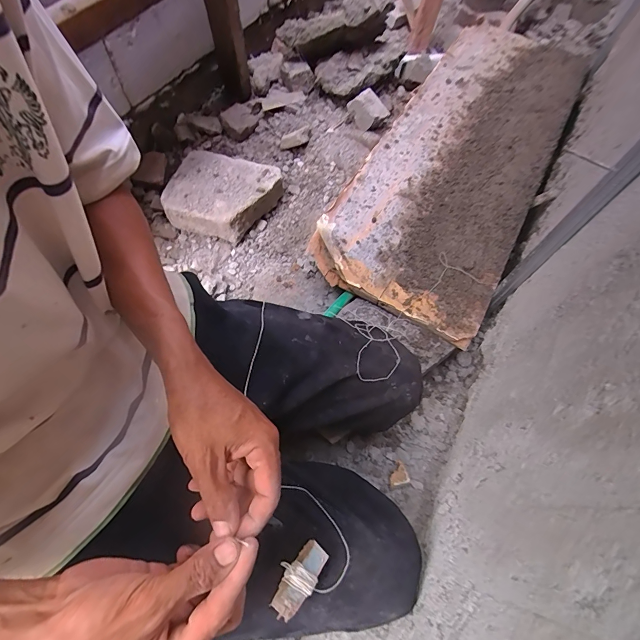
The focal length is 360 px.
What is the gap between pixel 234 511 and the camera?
0.272m

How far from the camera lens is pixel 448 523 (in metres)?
0.425

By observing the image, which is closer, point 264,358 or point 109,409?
point 109,409

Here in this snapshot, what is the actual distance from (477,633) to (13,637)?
0.316 meters

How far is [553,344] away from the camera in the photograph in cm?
40.7

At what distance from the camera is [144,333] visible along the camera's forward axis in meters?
0.310

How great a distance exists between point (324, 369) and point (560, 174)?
77.8cm

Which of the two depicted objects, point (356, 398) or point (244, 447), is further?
point (356, 398)

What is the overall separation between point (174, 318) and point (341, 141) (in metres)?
0.873

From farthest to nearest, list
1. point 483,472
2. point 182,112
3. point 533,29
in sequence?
1. point 533,29
2. point 182,112
3. point 483,472

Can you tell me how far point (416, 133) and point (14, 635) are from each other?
104.5 cm

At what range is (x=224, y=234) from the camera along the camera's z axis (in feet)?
2.695

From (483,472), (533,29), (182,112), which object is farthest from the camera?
(533,29)

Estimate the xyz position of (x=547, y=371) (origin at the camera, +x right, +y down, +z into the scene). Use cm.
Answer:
(24.4, 5.5, 38.6)

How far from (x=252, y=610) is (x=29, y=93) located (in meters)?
0.428

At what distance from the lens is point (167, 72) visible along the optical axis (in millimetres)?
884

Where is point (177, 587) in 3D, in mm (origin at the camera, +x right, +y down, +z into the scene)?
(-93, 175, 235)

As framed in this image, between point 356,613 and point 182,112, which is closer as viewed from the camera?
point 356,613

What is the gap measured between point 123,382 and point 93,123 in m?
0.242

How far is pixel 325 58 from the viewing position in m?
1.089

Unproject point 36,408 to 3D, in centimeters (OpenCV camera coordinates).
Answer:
(-22.3, 6.9, 28.4)

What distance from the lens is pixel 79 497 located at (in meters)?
0.322

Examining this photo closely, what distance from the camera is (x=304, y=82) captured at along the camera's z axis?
3.525 feet
